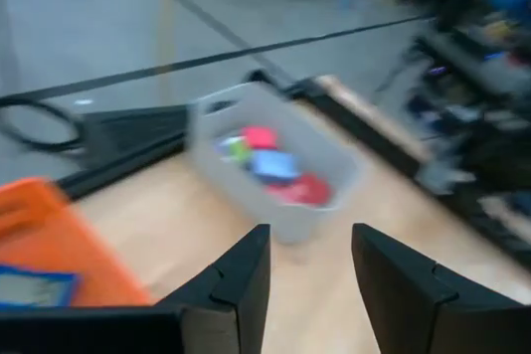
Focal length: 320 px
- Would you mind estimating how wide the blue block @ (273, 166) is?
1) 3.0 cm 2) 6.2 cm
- 2)
